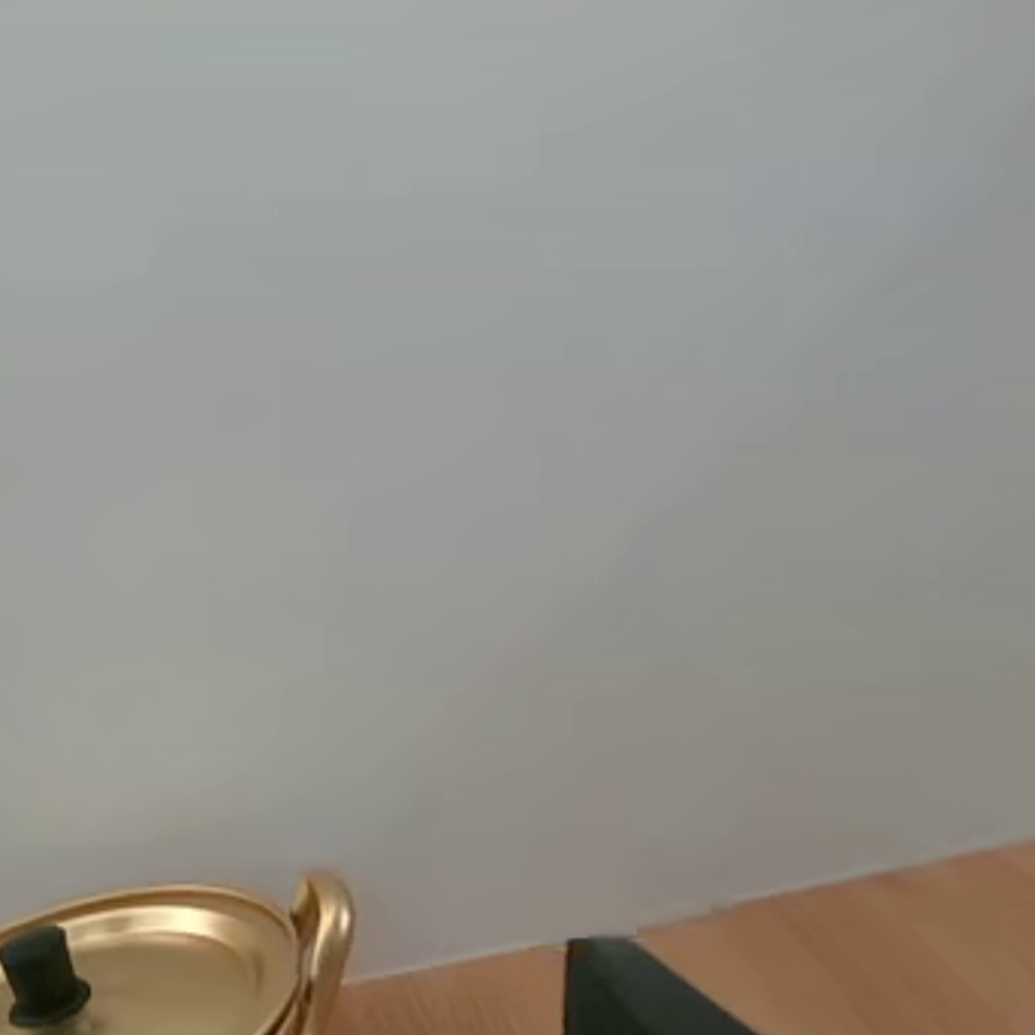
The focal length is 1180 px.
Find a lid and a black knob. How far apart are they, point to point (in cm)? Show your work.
Lid: at (101, 1012), depth: about 38.4 cm
Black knob: at (34, 961), depth: about 37.8 cm
Offset across the image: about 2.7 cm
Depth offset = 38.4 - 37.8 = 0.6 cm
Straight-line distance = sqrt(offset across the image^2 + depth offset^2) = sqrt(2.7^2 + 0.6^2) = 2.8 cm
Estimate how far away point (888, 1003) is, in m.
0.415
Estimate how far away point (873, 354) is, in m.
0.444
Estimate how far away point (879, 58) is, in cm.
41.2
